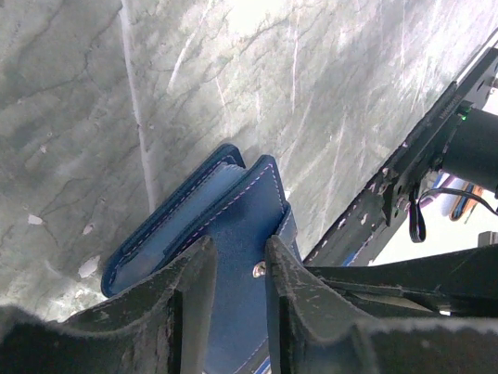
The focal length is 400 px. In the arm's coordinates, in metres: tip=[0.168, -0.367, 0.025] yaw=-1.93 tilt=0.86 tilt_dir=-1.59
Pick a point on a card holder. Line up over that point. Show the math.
Card holder: at (232, 219)
Spot straight below the gripper: (224, 231)
Error right in the image ≈ 0.004 m
Error up in the image ≈ 0.003 m
Image right, in the arm's axes = (cos(yaw), sin(yaw)) = (cos(-1.93), sin(-1.93)) = (-0.352, -0.936)
Image up, in the arm's axes = (-sin(yaw), cos(yaw)) = (0.936, -0.352)
Move = error right × image right + error up × image up = 0.004 × (-0.352, -0.936) + 0.003 × (0.936, -0.352) = (0.001, -0.005) m
New position = tip + move = (0.168, -0.367) + (0.001, -0.005) = (0.169, -0.372) m
Length of the move = √(0.001² + (-0.005)²) = 0.005 m
Lined up to begin with (within 0.02 m)? 0.005 < 0.02, so yes
